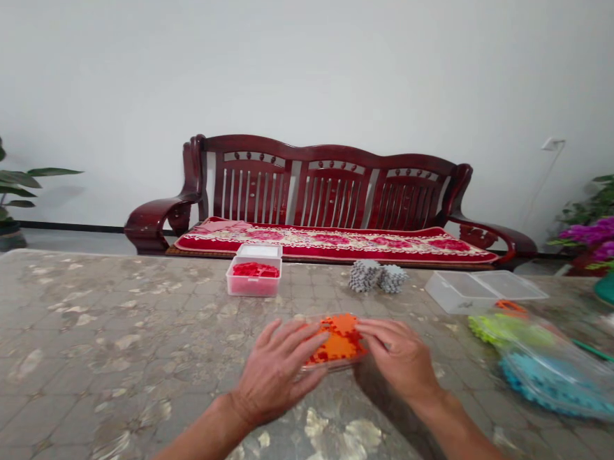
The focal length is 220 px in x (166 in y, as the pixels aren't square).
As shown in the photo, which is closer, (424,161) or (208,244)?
(208,244)

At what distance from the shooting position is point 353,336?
0.38 metres

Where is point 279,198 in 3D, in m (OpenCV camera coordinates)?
(-0.171, -0.258, 1.374)

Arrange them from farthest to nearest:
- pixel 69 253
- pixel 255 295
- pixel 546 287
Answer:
pixel 546 287, pixel 69 253, pixel 255 295

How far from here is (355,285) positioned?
0.58 meters

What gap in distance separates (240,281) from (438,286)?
497mm

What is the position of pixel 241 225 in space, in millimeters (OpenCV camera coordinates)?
(-391, -32, 1291)

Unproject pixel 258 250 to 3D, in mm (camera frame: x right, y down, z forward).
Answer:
(-139, 77, 618)

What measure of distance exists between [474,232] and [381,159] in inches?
31.98

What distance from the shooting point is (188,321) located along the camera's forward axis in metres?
0.42

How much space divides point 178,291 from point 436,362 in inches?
22.06

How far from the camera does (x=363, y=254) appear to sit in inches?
40.64

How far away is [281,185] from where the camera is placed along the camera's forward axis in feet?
4.46

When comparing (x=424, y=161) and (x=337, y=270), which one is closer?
(x=337, y=270)

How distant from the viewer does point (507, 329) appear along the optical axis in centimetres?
44.2

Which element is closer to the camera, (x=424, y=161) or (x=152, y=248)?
(x=152, y=248)

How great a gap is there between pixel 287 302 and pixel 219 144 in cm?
122.2

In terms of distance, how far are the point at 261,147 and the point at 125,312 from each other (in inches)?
47.17

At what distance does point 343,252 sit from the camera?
1010 mm

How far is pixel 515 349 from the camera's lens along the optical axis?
394 millimetres

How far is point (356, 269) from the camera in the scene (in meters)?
0.58

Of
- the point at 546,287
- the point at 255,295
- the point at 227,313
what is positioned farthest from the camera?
the point at 546,287

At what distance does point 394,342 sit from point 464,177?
1.58 metres
